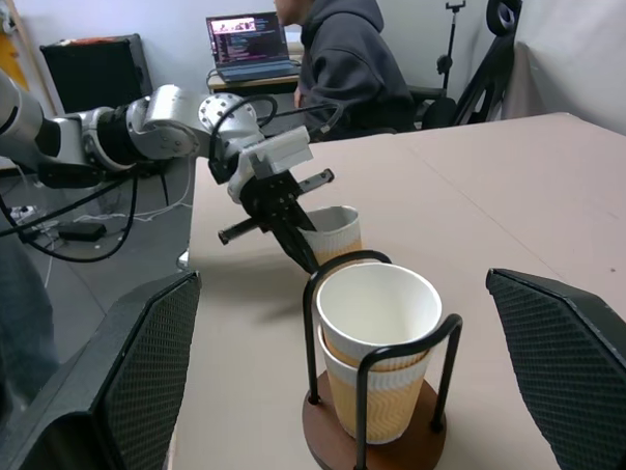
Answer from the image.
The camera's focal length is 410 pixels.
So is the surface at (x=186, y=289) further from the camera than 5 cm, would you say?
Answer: yes
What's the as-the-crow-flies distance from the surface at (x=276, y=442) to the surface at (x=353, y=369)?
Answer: 10.9 cm
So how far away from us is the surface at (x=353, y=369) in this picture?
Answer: 22.1 cm
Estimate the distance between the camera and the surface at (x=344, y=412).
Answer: 26.1 cm
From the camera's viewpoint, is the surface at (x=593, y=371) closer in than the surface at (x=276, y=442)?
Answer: yes
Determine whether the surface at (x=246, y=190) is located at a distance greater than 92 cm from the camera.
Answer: no
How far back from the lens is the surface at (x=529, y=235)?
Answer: 48.7 cm
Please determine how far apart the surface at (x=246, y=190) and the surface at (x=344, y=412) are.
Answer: 21.0 cm
